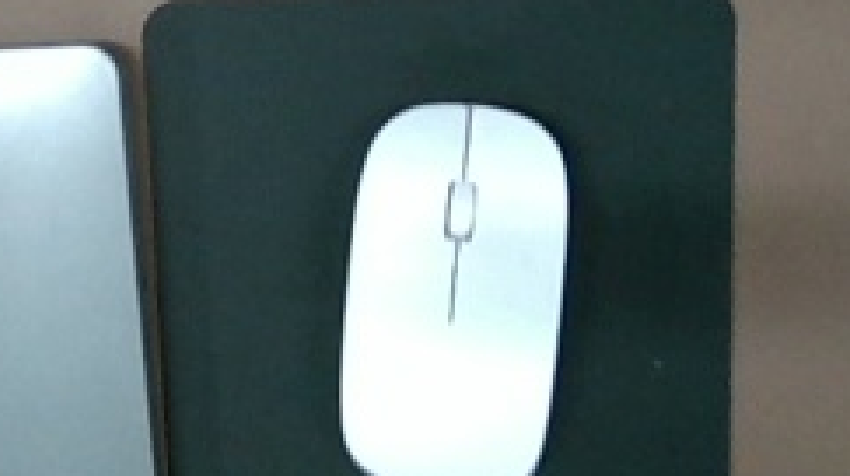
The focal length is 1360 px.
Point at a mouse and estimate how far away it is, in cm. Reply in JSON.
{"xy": [456, 264], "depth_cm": 37.2}
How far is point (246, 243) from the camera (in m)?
0.399
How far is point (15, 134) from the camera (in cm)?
39.4
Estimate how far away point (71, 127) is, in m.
0.389
